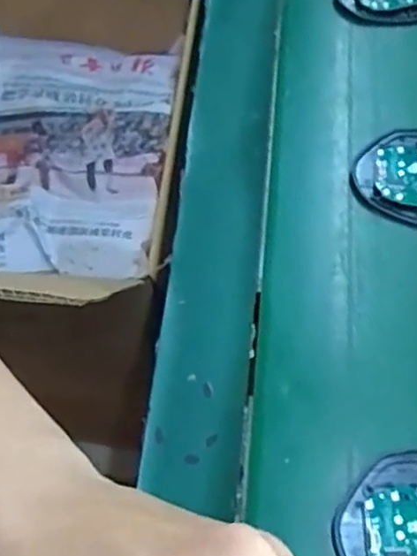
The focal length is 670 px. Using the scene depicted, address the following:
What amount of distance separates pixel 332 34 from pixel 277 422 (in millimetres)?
298

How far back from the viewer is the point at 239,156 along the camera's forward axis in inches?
17.07

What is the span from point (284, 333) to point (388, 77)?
210mm

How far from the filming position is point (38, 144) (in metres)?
0.74

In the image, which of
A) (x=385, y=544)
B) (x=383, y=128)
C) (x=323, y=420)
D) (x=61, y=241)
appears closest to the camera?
(x=385, y=544)

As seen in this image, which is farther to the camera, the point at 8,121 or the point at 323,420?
the point at 8,121

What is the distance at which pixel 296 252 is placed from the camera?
40.1 centimetres

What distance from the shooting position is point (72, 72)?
785 millimetres

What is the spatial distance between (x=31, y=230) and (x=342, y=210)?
1.170 feet

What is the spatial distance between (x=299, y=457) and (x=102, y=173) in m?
0.42

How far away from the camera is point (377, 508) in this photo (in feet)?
1.05

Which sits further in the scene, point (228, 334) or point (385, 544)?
point (228, 334)

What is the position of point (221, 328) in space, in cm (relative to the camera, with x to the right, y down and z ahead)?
(0.7, 2.9, 37.8)

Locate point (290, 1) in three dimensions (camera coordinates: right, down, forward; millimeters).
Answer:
(63, -212, 511)

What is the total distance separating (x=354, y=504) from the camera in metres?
0.32

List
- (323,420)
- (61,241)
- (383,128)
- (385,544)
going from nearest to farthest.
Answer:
(385,544), (323,420), (383,128), (61,241)

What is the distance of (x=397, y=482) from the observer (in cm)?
32.7

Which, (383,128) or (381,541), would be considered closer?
(381,541)

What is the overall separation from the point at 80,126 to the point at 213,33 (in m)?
0.28

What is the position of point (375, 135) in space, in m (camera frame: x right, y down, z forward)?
(0.111, -0.094, 0.437)

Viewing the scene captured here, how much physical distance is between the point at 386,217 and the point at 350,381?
0.11 metres

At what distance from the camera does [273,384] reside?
363 millimetres

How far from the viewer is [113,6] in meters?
0.76
